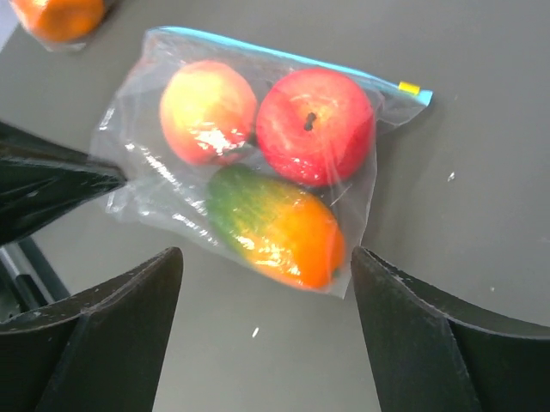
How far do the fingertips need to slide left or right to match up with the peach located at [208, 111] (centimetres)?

Around 4 cm to the left.

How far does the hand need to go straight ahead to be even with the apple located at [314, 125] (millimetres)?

Close to 88 mm.

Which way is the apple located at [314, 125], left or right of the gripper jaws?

Should be right.

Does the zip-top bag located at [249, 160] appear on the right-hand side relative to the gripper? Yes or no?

no

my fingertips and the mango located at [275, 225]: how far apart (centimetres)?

My estimate: 5 cm.

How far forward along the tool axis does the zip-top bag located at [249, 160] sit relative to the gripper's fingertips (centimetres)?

Looks like 9 cm.

